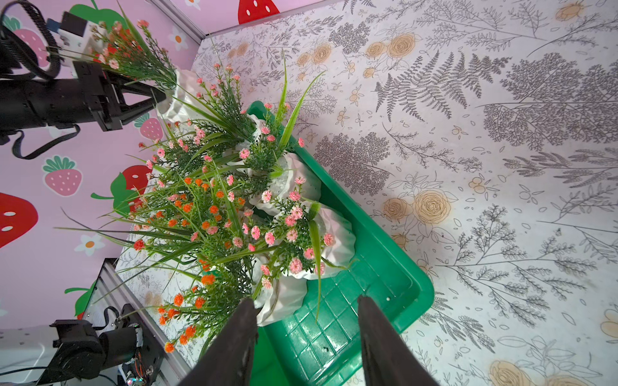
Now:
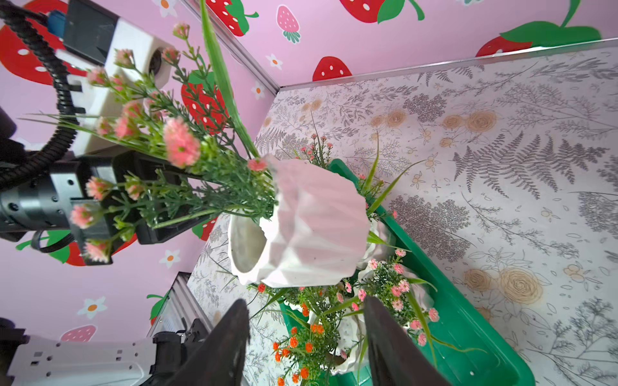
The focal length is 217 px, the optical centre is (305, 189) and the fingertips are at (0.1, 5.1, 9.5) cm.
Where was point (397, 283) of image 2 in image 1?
[290, 211]
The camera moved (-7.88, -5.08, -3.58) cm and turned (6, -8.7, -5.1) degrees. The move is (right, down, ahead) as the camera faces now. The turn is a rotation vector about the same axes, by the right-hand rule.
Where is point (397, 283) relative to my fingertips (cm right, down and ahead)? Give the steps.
In image 1: (290, 211)
Lens distortion: small
Without the rotation = (290, 211) rotated by (-6, 8.7, 5.1) degrees = (320, 234)
Shift in x = 320 - 397 = -77 px
Pixels from centre = 320 - 305 = 15 px
Depth = (focal length * move right - pixels from centre * move ahead) / shift = (217 * (-7.88) - 15 * (-3.58)) / (-77) = (-1709.96 - (-53.7)) / (-77) = -1656.26 / (-77) = 21.5 cm
Right of the camera: about 9.3 cm
Down from the camera: about 8.8 cm
Offset = (right, down, depth) - fingertips = (9.3, 8.8, 21.5) - (0.1, 5.1, 9.5) = (9.2, 3.7, 12.0) cm
Between the fingers? no
